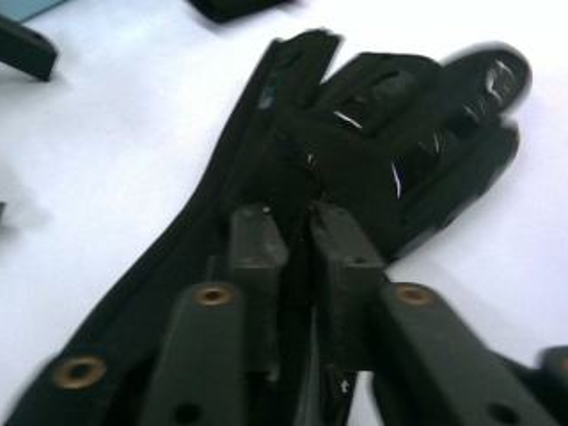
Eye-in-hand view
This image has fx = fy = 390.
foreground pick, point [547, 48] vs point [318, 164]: point [318, 164]
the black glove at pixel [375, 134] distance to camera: 0.119 m
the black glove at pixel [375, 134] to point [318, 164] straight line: 0.022 m
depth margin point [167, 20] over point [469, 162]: 0.097 m
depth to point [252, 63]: 0.195 m
